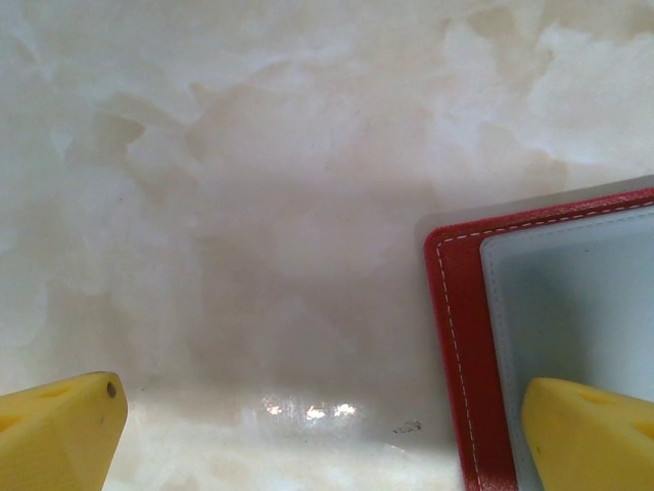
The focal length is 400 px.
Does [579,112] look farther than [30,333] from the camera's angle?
No

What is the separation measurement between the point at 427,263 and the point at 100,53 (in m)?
0.101

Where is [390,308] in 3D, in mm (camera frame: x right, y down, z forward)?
(18, 15, 103)

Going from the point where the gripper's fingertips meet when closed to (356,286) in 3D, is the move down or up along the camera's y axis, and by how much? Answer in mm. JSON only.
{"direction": "up", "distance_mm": 24}

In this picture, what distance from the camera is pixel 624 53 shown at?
9.1cm

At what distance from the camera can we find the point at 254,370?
0.110 metres

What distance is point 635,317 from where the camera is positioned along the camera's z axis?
0.095 m

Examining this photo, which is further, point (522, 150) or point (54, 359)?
point (54, 359)

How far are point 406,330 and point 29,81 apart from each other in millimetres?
121

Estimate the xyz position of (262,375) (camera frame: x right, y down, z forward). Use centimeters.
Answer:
(-1.6, 3.5, 10.9)

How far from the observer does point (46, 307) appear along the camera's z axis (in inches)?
4.52

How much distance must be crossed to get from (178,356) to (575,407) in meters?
0.095

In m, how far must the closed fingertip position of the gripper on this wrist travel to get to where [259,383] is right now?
0.024

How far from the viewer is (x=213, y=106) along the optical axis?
103 millimetres

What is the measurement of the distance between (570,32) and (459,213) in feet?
0.157

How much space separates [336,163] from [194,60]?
0.148 ft

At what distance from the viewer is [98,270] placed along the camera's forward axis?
0.366 ft

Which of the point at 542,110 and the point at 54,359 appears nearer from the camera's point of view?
the point at 542,110

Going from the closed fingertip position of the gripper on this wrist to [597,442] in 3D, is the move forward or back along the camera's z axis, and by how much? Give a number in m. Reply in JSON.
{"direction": "back", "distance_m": 0.023}

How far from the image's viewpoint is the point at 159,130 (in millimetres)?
105

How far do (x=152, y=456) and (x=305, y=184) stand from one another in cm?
9.0

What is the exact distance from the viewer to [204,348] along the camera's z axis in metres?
0.110

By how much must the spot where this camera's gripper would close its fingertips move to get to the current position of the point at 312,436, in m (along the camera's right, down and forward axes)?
(-0.003, 0.017, 0.016)

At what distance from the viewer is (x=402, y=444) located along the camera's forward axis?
10.7 centimetres

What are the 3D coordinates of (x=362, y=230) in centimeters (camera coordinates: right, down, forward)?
(1.1, -0.5, 10.2)
